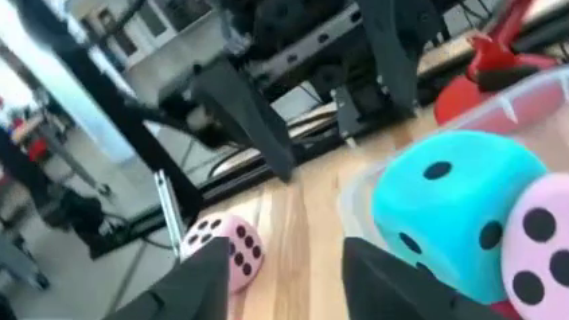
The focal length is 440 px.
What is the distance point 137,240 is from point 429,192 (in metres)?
0.718

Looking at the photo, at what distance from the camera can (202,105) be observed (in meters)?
0.241

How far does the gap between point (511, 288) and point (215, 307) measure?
0.668 ft

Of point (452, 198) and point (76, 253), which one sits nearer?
point (452, 198)

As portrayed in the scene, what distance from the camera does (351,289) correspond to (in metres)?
0.097

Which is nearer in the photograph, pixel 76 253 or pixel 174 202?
pixel 174 202

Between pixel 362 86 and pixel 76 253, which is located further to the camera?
pixel 76 253

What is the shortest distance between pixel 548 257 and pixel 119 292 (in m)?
2.560

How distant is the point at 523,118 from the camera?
1.060 feet

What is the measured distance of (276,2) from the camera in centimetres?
23.4

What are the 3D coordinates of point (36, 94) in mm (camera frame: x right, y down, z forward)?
(-2868, -759, 4854)

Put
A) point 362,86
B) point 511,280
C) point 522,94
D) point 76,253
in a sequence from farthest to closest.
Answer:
point 76,253, point 362,86, point 522,94, point 511,280

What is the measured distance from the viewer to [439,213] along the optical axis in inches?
9.75

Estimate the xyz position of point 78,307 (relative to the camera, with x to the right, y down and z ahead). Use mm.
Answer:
(-1268, 907, 2552)

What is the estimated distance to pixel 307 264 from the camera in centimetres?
52.9

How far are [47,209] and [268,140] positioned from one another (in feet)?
2.383

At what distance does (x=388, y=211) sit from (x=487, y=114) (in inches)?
4.38

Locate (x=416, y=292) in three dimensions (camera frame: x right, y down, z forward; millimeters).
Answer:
(22, 23, 76)

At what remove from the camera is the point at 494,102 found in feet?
1.064

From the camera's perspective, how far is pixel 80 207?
82.8cm

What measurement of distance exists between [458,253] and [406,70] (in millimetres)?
107

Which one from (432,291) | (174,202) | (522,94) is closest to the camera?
(432,291)

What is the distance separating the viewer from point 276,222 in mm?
636
